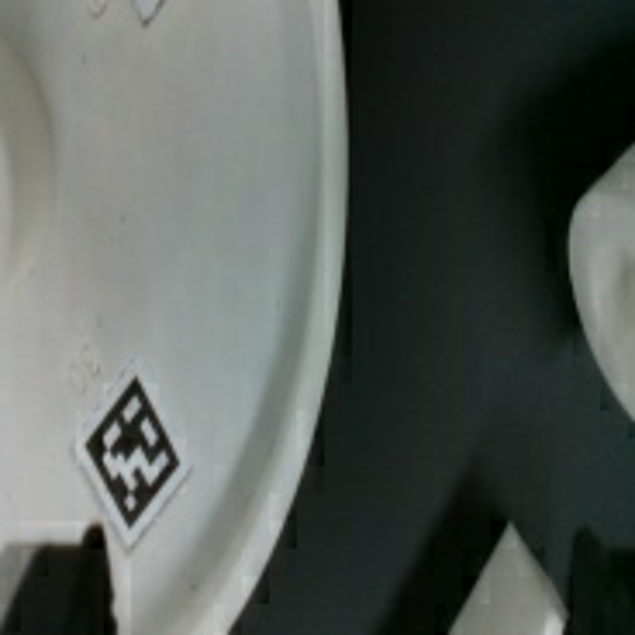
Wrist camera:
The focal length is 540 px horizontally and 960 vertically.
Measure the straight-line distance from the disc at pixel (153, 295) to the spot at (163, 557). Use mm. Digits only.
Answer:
47
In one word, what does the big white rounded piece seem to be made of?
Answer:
Plastic
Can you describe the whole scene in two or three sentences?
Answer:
A large white rounded piece with a raised rim fills the left side of the view, lying on a dark surface. Parts of other pale objects show at the right edge and near the bottom right. Dark shapes, likely gripper fingers, poke in at the bottom corners.
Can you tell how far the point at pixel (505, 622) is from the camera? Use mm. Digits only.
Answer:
165
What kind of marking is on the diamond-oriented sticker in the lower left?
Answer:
It has a blocky black and white pattern, like a fiducial marker.
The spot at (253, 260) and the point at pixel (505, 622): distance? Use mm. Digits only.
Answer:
96
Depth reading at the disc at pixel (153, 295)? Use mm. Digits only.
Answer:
155
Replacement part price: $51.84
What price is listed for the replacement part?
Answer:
The replacement part is listed at $51.84.
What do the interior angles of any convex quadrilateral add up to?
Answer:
They add up to 360 degrees.
